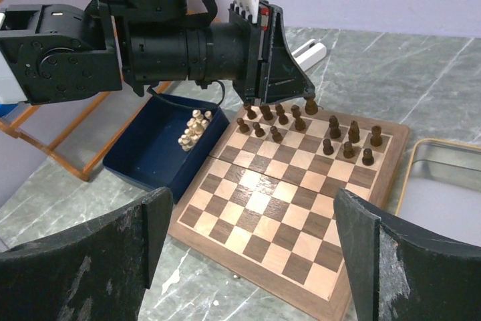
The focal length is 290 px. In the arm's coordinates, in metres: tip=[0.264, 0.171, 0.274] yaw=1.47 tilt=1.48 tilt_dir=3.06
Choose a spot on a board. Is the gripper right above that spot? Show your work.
Board: pixel (253, 217)
Going straight down, the gripper lands at: (318, 288)
Gap right in the image: about -0.082 m
Gap up in the image: about 0.098 m
Image right, in the arm's axes = (cos(yaw), sin(yaw)) = (cos(1.47), sin(1.47)) = (0.101, 0.995)
Image up, in the arm's axes = (-sin(yaw), cos(yaw)) = (-0.995, 0.101)
Move = gap right * image right + gap up * image up = -0.082 * (0.101, 0.995) + 0.098 * (-0.995, 0.101) = (-0.106, -0.072) m
Target = tip + move = (0.264, 0.171) + (-0.106, -0.072) = (0.158, 0.099) m
Distance to move = sqrt((-0.106)^2 + (-0.072)^2) = 0.128 m
Lined up (within 0.02 m)? 0.128 >= 0.02, so no
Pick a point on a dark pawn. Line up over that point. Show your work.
Dark pawn: pixel (367, 153)
Going straight down, the gripper lands at: (318, 288)
Gap right in the image: about 0.086 m
Gap up in the image: about 0.156 m
Image right, in the arm's axes = (cos(yaw), sin(yaw)) = (cos(1.47), sin(1.47)) = (0.101, 0.995)
Image up, in the arm's axes = (-sin(yaw), cos(yaw)) = (-0.995, 0.101)
Move = gap right * image right + gap up * image up = 0.086 * (0.101, 0.995) + 0.156 * (-0.995, 0.101) = (-0.147, 0.101) m
Target = tip + move = (0.264, 0.171) + (-0.147, 0.101) = (0.117, 0.272) m
Distance to move = sqrt((-0.147)^2 + 0.101^2) = 0.178 m
Already lined up (within 0.02 m)? 0.178 >= 0.02, so no
